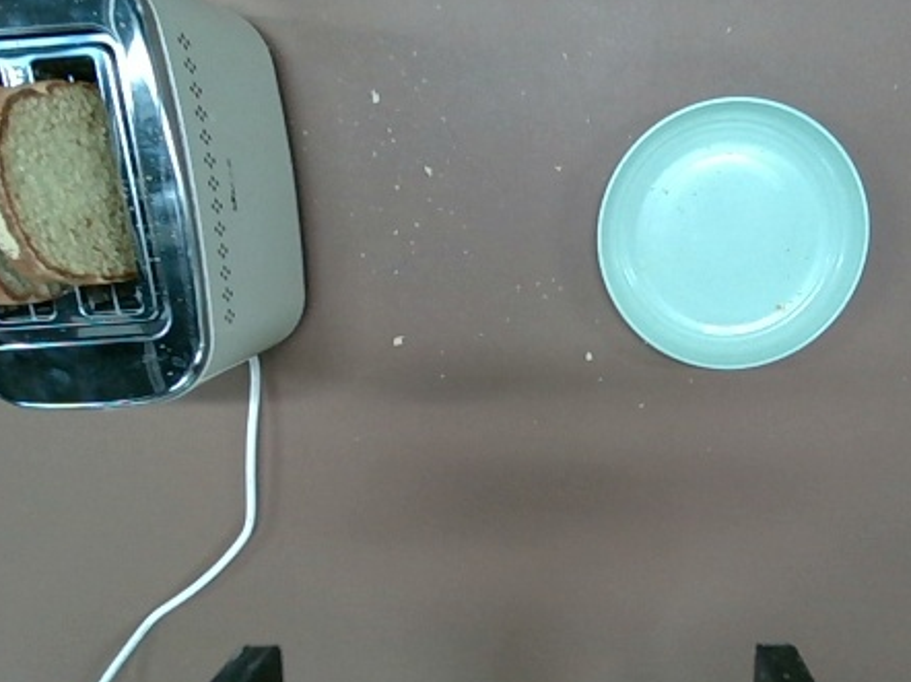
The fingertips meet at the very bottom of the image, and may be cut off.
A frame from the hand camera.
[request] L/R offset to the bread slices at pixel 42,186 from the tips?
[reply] 10.3 inches to the left, approximately.
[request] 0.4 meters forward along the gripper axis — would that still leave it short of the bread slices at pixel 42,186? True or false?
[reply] false
